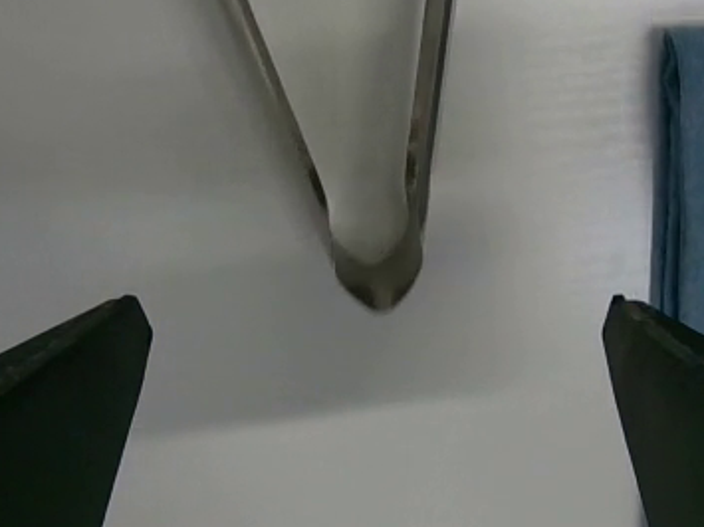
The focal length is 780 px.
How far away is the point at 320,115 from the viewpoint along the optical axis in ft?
0.59

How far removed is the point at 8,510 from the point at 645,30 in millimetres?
154

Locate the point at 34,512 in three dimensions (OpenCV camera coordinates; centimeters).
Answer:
(-4.3, 3.4, 11.1)

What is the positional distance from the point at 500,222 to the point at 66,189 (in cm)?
10.5

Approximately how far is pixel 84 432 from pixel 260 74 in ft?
0.29

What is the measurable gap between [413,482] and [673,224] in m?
0.10

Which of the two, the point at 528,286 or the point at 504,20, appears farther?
the point at 528,286

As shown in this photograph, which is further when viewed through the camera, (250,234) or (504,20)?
(250,234)

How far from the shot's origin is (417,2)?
6.65 inches

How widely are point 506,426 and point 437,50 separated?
0.11 meters

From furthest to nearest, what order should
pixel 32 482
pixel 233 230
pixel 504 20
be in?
1. pixel 233 230
2. pixel 504 20
3. pixel 32 482

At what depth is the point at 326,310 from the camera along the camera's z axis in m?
0.20

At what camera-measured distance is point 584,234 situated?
0.19 meters

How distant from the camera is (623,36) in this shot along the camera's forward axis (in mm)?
171

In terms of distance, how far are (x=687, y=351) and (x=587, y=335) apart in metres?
0.10

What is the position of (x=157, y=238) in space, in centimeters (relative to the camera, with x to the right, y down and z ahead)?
(-4.7, -0.6, 19.5)

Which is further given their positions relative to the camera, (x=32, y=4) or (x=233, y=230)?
(x=233, y=230)

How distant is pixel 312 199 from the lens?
189mm

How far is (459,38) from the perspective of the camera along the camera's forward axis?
17.2cm

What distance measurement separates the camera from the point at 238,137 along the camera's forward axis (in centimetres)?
18.3

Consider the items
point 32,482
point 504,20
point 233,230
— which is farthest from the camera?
point 233,230

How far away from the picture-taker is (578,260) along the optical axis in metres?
0.19

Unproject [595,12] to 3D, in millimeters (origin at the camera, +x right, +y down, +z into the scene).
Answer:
(55, -56, 169)
